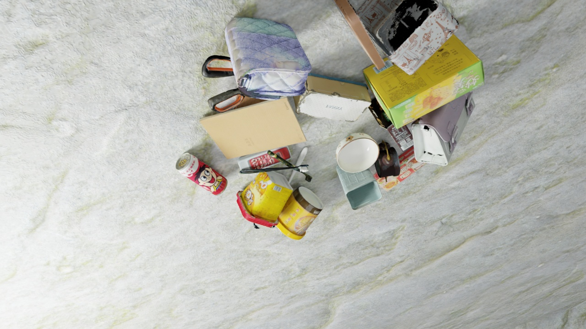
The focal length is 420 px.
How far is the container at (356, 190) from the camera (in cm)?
115.8
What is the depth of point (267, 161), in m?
1.071
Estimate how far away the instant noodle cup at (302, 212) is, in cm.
119.1
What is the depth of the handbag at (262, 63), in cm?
78.4
